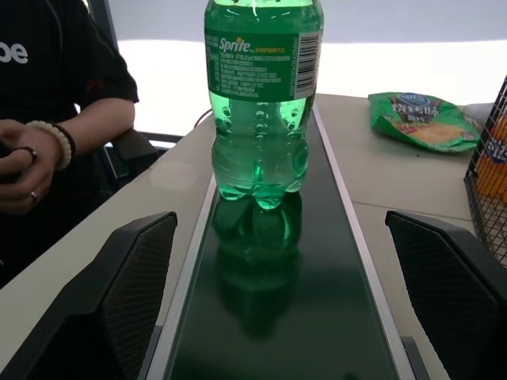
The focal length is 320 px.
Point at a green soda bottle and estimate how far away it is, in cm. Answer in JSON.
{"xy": [263, 43], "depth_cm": 16.0}
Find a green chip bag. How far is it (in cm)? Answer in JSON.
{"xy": [426, 122], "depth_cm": 45.3}
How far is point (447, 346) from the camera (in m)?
0.070
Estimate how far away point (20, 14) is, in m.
0.551
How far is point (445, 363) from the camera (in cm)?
7.1
